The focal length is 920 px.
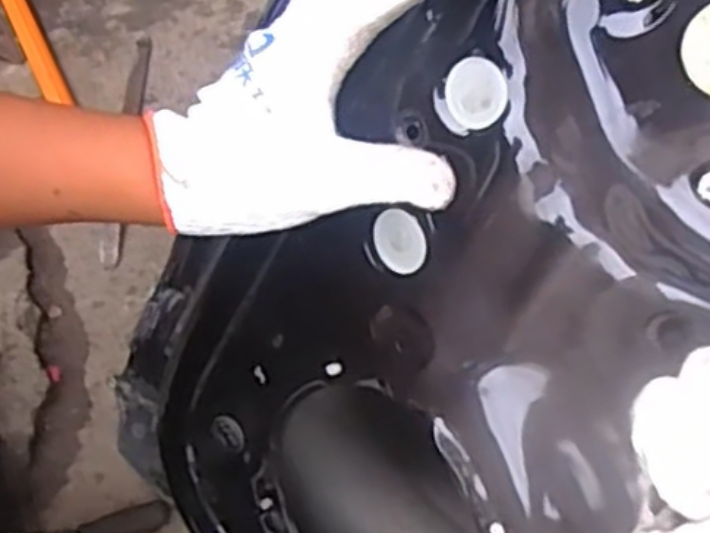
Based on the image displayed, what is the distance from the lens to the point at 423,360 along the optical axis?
45.2 centimetres

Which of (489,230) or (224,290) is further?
(224,290)

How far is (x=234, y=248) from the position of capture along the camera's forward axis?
0.511 m

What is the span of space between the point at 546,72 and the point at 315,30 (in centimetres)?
10.5

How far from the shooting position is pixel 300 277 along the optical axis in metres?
0.485

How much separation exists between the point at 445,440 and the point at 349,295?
84 mm

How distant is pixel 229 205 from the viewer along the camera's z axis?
43.2 cm

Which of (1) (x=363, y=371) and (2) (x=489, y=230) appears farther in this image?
(1) (x=363, y=371)

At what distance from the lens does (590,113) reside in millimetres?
395

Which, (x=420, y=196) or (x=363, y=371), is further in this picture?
(x=363, y=371)

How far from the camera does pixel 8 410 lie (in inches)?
29.60

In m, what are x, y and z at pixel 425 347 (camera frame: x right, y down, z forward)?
(0.033, 0.038, 0.448)

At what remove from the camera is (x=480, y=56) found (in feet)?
1.295

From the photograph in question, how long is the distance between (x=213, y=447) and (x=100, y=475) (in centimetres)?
24.0

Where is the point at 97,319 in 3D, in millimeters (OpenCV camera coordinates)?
(-231, 47, 814)

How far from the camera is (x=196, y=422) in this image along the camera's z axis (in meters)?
0.545

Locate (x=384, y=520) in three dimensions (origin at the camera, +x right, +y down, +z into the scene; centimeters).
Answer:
(1.8, 16.8, 63.3)

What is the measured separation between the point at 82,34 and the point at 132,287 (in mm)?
310

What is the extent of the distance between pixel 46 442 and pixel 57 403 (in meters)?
0.034

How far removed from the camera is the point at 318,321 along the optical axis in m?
0.489

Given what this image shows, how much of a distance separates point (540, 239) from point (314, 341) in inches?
5.75
